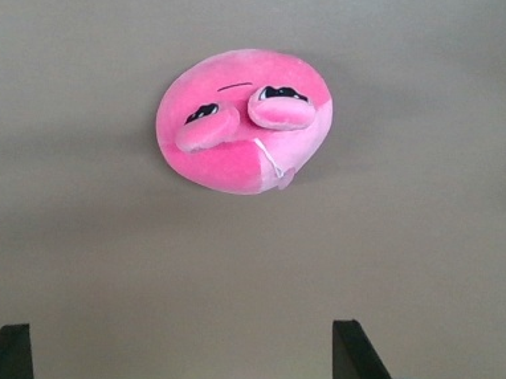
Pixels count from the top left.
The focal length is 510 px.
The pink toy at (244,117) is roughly 18.5 centimetres across.
